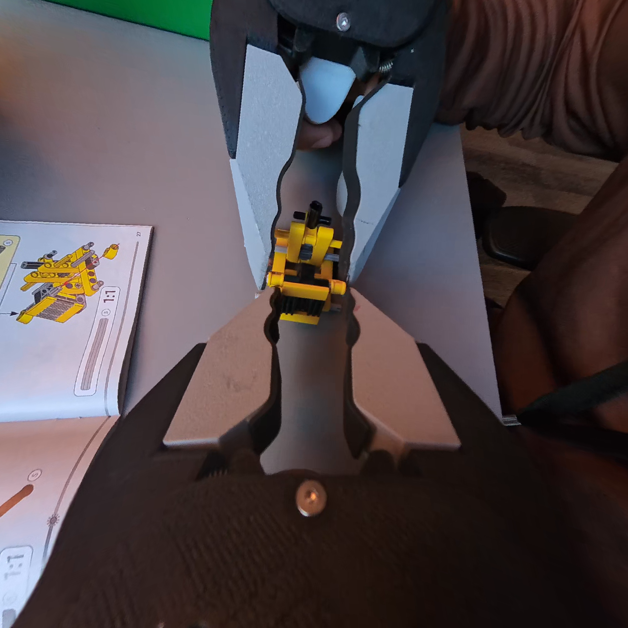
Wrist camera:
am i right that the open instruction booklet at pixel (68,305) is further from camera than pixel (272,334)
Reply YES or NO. YES
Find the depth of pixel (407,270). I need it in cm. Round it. The depth is 20cm.
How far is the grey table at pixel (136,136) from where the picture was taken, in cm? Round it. I'd estimate 20cm.
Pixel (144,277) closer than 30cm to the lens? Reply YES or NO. YES
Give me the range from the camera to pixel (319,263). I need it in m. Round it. It's 0.17m away.
